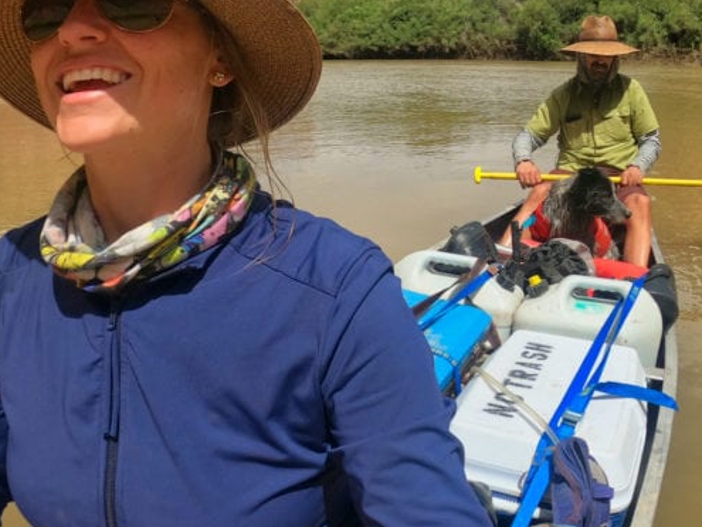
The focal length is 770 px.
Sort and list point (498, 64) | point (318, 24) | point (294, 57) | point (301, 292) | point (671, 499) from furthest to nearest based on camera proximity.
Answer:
point (318, 24), point (498, 64), point (671, 499), point (294, 57), point (301, 292)

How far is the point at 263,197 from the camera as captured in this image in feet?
4.59

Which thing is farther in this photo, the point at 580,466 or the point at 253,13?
the point at 580,466

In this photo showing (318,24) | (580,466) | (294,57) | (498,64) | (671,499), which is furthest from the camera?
(318,24)

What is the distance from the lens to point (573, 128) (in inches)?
229

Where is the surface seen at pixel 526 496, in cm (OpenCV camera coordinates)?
(53, 69, 246)

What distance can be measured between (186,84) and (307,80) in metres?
0.32

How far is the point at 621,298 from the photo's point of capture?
4.13 m

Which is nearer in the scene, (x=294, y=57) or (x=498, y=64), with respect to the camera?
(x=294, y=57)

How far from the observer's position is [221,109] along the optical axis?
1558mm

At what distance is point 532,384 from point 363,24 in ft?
161

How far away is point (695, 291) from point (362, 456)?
19.2ft

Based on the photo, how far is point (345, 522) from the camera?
1.39 meters

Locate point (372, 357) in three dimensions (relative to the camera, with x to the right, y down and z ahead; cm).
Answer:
(3, 13, 117)

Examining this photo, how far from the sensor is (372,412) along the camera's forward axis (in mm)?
1180

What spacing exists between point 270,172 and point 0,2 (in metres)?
0.68

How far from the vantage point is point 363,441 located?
119 centimetres

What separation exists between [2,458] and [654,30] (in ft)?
137

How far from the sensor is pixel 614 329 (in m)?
3.72

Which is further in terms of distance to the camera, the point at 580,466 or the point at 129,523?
the point at 580,466

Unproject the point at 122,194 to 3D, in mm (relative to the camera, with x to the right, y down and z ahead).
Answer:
(-425, -131, 1413)

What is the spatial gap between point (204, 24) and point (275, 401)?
2.30 feet

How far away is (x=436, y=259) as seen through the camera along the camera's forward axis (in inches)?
179
